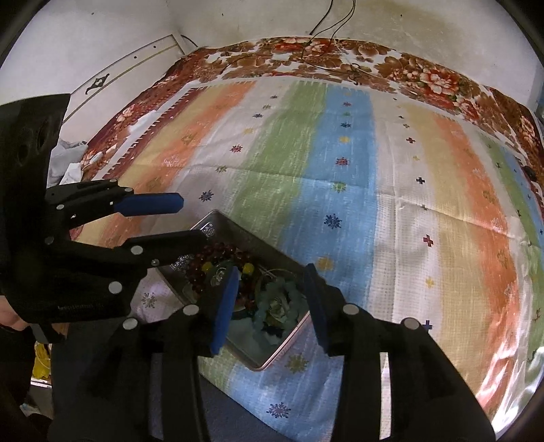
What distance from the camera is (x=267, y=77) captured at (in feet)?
1.869

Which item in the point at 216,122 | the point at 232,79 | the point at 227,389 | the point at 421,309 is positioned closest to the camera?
the point at 227,389

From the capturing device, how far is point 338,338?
6.8cm

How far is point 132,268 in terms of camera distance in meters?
0.088

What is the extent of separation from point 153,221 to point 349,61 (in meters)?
0.856

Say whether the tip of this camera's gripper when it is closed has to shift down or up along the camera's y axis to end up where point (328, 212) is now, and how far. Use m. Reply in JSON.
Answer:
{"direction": "up", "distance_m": 0.047}

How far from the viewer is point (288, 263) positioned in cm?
18.2

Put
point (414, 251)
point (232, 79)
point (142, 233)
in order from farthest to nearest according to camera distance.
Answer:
point (232, 79), point (142, 233), point (414, 251)

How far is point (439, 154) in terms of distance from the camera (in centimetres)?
31.5

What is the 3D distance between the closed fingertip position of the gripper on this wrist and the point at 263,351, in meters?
0.113

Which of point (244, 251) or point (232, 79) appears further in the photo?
point (232, 79)

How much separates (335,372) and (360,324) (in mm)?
146

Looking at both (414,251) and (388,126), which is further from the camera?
(388,126)

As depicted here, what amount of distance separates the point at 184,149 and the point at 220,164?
116mm

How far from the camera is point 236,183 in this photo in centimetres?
32.1

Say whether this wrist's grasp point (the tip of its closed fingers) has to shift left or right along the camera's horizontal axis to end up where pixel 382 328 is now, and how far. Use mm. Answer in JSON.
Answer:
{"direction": "right", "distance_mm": 44}

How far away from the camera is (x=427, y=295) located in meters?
0.189

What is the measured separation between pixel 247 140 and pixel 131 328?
1.234ft

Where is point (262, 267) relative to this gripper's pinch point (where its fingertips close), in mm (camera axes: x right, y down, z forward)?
(-11, 16, 97)

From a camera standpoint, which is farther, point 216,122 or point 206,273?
point 216,122

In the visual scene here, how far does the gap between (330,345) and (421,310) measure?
20.1cm

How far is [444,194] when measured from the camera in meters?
0.263

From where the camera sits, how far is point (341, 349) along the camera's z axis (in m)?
0.065

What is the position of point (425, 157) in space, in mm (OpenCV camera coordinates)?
(297, -122, 311)

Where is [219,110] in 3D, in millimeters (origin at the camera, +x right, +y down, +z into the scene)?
(-134, -281, 473)

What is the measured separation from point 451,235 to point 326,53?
83.3 centimetres

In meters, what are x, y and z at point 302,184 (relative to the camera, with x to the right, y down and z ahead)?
(0.045, -0.052, 0.303)
